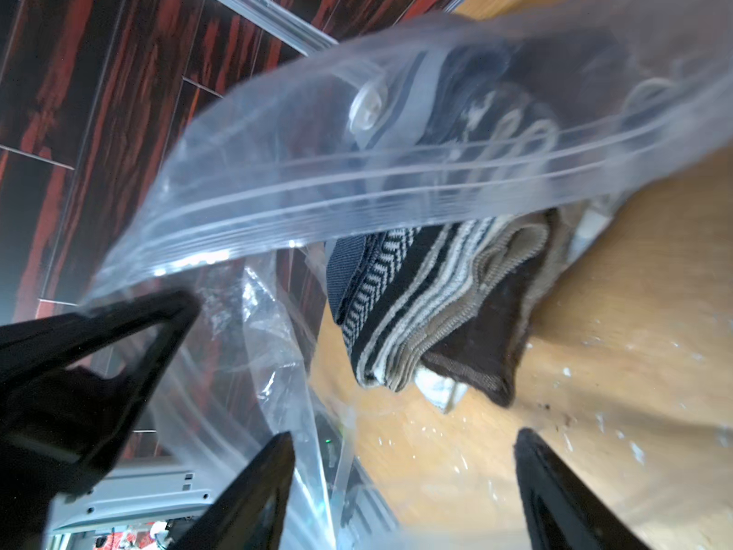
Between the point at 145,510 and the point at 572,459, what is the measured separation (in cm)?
47.1

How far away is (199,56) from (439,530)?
882 mm

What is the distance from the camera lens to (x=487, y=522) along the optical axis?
26.0 cm

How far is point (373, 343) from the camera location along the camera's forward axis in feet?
0.809

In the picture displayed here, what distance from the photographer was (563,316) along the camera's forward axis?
0.777ft

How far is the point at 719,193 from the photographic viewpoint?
0.553 feet

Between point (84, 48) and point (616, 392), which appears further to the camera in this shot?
point (84, 48)

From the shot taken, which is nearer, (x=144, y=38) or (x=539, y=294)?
(x=539, y=294)

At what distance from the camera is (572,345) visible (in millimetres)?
226

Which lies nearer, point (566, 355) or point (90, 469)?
point (90, 469)

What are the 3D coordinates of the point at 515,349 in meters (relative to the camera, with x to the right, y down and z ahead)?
(0.099, 0.046, 0.196)

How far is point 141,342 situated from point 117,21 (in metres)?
0.769

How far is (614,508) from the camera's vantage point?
0.604 feet

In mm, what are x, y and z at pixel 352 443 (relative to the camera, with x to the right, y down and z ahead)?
(-18, 245, 486)

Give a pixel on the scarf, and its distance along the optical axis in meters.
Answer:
(430, 304), 0.223 meters

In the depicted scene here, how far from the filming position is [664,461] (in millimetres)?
167

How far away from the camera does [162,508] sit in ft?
1.318

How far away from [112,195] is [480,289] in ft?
2.441
